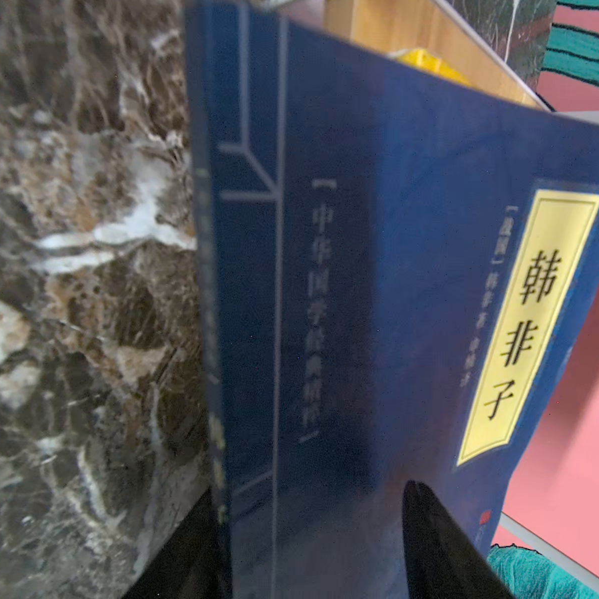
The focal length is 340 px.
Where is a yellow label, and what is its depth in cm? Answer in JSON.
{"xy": [565, 210], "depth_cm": 10.3}
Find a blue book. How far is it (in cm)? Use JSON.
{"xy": [408, 210], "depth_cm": 7.0}
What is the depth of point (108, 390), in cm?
10.2
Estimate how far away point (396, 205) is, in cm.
6.8
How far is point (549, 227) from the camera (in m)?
0.102
